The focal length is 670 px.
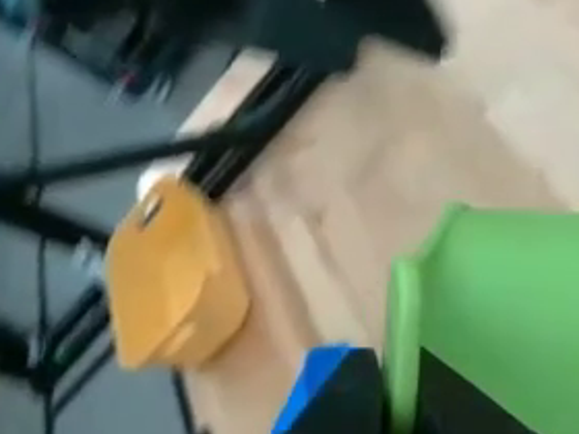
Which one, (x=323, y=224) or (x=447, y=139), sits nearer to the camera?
(x=447, y=139)

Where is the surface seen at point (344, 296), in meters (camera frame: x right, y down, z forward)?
(0.050, 0.072, 0.604)

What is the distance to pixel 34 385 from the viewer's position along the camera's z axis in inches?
36.44

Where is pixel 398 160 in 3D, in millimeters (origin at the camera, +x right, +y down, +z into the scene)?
(100, -52, 620)

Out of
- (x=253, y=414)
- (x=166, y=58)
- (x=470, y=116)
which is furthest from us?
(x=166, y=58)

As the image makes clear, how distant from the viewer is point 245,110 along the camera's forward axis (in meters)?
0.80

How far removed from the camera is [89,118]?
3.46 metres

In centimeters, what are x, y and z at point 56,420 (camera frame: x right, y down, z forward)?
(-87.3, 76.7, 249.9)

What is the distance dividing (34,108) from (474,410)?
4279mm

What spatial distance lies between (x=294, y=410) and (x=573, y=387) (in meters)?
0.46

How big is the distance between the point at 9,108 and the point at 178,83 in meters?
1.82

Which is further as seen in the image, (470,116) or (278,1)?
(470,116)

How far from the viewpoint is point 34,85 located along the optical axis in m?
4.19

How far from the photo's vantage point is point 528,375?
5.24 inches

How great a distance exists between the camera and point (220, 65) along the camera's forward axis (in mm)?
2629

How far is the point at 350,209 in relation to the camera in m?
0.64

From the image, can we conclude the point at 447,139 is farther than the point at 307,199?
No

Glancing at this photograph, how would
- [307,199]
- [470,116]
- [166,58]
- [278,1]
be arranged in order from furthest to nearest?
[166,58]
[307,199]
[470,116]
[278,1]

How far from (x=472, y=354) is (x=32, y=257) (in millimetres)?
3240

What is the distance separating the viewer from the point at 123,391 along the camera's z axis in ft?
7.39

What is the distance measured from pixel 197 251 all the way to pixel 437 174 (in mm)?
319

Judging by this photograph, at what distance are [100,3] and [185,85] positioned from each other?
8.765ft

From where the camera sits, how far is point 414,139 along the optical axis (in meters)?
0.61
